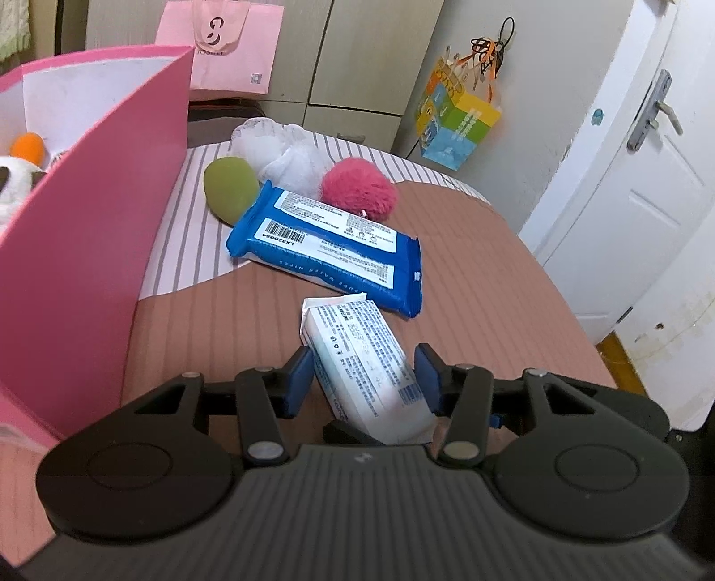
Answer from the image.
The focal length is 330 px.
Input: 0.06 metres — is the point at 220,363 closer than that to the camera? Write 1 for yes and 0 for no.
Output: 0
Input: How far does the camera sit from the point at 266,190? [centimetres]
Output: It's 23.3 centimetres away.
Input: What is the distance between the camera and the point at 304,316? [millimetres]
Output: Close to 174 millimetres.
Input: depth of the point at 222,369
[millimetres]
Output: I'd estimate 156 millimetres.
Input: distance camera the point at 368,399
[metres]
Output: 0.143 metres or so.
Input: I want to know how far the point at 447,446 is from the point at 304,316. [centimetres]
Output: That's roughly 12.2 centimetres.
